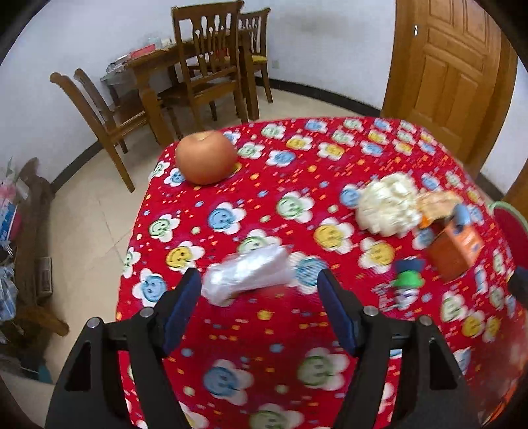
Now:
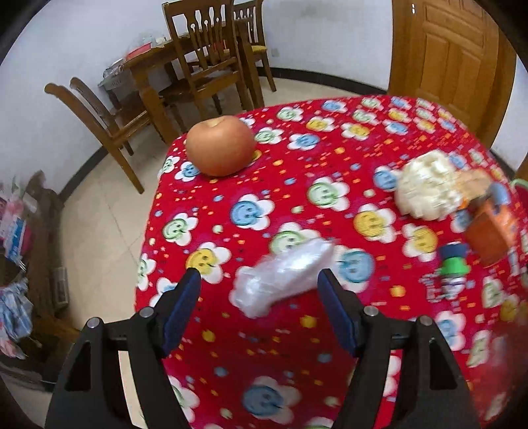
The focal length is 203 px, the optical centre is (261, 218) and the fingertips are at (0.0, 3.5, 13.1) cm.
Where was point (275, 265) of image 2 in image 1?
[236, 262]
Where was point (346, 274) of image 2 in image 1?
[302, 277]
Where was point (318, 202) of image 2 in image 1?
[284, 214]
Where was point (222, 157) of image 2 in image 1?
[205, 168]
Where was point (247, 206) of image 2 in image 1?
[223, 213]
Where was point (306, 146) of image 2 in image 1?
[282, 162]
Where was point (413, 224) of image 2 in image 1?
[372, 239]
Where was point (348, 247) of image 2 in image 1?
[306, 254]
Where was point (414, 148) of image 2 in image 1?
[386, 169]
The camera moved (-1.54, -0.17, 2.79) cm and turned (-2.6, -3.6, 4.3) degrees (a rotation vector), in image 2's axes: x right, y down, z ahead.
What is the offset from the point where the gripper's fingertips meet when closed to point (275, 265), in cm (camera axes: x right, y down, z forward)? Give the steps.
Match in image 1: (236, 262)
Lens distortion: small
Without the rotation = (236, 262) rotated by (2.6, 3.6, -4.3) degrees = (252, 253)
Shift in x = 252 - 275 = -23 px
Pixels from centre = 252 - 261 = -9 px
Depth = (focal length · move right - pixels from centre · move ahead) / shift = (203 · (-1.54) - (-9) · 2.79) / (-23) = (-312.62 - (-25.11)) / (-23) = -287.51 / (-23) = 12.5 cm
Right of the camera = (x - centre x) · depth / focal length = (275 - 261) · 12.5 / 203 = 0.9 cm
Down from the camera = (y - centre y) · depth / focal length = (265 - 218) · 12.5 / 203 = 2.9 cm
Offset = (right, down, depth) - fingertips = (0.9, 2.9, 12.5) - (0.0, 3.5, 13.1) = (0.9, -0.6, -0.6) cm
If I closed now, would that point be between the fingertips? yes
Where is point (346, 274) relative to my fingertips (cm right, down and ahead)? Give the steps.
Match in image 1: (302, 277)
Lens distortion: too large to triangulate
Depth ≈ 13.8 cm
Right of the camera ≈ 6.4 cm
Down from the camera ≈ 4.2 cm
Offset = (right, down, depth) - fingertips = (6.4, 4.2, 13.8) - (0.0, 3.5, 13.1) = (6.4, 0.7, 0.7) cm
If I closed now, would that point be between the fingertips? no
